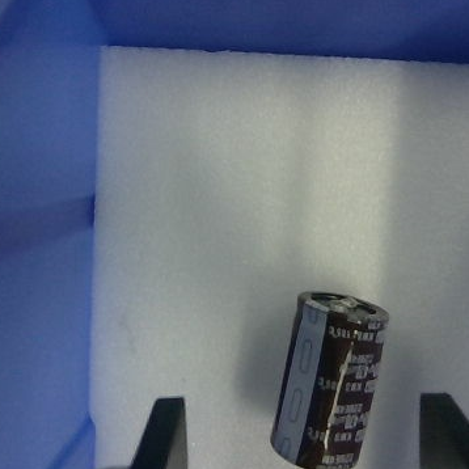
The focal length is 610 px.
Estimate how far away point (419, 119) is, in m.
0.221
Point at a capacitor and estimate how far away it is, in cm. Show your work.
Pixel: (329, 379)
Endpoints: (284, 374), (374, 391)
Span in pixels = √((374 - 284)² + (391 - 374)²) = 92 px
Real span ≈ 3.0 cm
Depth = focal length × real span / span in pixels = 610 × 3.0 / 92 = 19.9 cm
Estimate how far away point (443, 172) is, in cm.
22.2
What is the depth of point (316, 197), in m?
0.226
